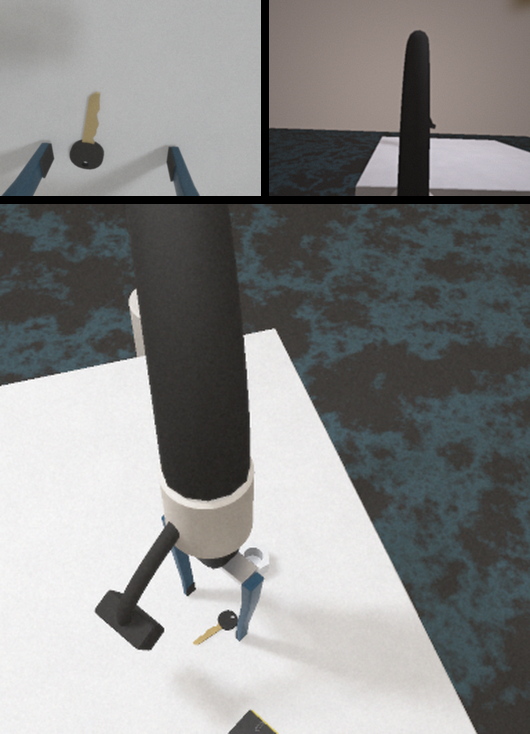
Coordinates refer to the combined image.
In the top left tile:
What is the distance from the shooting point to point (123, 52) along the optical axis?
0.313 feet

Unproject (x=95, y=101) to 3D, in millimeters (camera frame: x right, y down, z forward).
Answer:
(-18, 2, 104)

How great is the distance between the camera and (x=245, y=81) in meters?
0.100

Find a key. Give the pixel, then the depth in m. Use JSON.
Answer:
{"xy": [87, 143], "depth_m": 0.115}

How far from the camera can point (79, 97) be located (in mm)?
106

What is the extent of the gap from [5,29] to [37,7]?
0.019 m

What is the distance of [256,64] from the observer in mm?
96

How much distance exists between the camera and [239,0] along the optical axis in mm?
85

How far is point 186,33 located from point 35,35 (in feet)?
0.222

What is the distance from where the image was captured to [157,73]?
99 millimetres

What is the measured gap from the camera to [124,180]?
13.1 cm

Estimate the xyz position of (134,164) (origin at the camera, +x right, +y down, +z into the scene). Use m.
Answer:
(0.003, 0.041, 0.125)

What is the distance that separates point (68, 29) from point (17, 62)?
0.031 metres

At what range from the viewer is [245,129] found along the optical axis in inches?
4.39

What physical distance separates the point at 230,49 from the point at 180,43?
0.023 metres
